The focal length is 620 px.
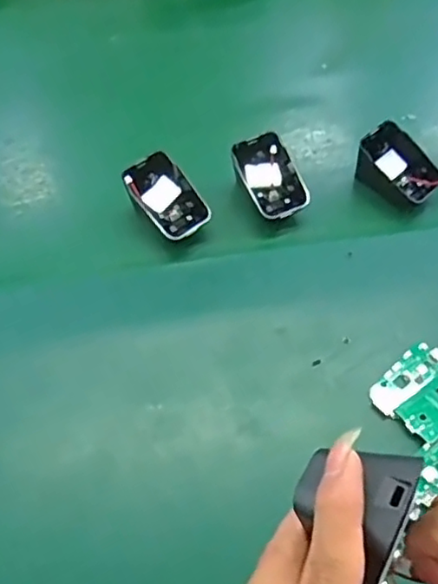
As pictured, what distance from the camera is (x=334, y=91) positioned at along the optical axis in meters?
0.79

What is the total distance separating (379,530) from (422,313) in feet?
0.90

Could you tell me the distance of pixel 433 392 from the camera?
415mm

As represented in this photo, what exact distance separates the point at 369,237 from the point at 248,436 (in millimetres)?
194

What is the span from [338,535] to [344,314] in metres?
0.27

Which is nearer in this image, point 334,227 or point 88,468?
point 88,468

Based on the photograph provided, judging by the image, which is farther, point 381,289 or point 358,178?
point 358,178

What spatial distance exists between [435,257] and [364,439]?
0.542ft

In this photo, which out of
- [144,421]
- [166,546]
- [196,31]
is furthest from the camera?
[196,31]

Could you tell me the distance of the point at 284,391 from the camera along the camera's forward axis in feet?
1.38

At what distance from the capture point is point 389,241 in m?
0.49

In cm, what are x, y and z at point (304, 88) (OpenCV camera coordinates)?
(10.4, -24.5, 77.3)

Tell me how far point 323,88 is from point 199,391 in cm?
50.4

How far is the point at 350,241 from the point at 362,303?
0.195ft

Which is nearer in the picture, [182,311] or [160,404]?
[160,404]

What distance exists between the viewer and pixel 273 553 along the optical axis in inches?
8.76

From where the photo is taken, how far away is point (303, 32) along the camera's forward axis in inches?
30.23

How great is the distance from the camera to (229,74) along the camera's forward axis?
2.431 feet

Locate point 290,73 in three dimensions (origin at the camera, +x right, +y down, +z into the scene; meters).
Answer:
(0.085, -0.259, 0.763)

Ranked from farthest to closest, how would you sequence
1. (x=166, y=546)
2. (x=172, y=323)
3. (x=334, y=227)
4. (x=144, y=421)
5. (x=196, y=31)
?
(x=196, y=31) > (x=334, y=227) > (x=172, y=323) > (x=144, y=421) > (x=166, y=546)

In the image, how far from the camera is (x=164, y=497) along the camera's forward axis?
0.39 meters

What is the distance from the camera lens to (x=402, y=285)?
0.47 meters

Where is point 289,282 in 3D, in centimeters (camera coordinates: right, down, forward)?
(5.3, -0.7, 47.0)
